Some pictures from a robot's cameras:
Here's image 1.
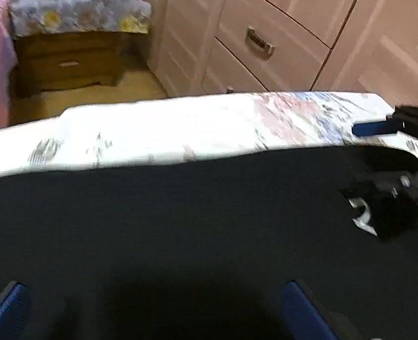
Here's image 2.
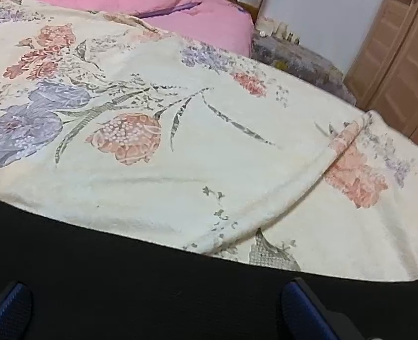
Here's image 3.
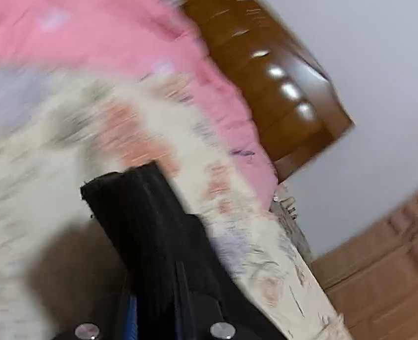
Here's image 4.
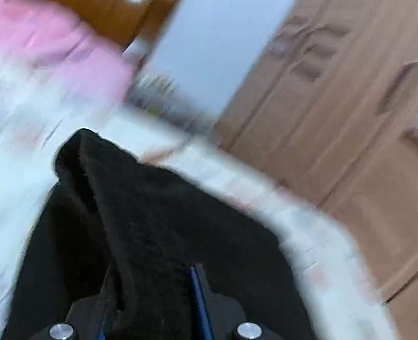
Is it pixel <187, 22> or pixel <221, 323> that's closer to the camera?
Pixel <221, 323>.
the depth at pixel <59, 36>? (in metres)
Approximately 1.057 m.
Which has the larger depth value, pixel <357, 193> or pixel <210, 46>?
Pixel <210, 46>.
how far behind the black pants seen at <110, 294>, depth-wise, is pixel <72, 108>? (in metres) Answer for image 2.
Approximately 0.111 m.
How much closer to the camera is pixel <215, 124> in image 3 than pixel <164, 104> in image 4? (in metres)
0.591 m.
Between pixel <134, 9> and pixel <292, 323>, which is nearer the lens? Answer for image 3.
Pixel <292, 323>.
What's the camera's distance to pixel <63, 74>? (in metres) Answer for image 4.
Approximately 0.881 m.
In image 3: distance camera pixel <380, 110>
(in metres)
Approximately 1.691 m.
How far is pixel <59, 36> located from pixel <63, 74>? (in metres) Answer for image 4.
Approximately 0.319 m.
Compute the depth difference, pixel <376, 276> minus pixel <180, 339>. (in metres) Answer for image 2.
Approximately 0.087 m.
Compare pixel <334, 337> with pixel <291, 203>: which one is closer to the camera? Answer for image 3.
Pixel <334, 337>.
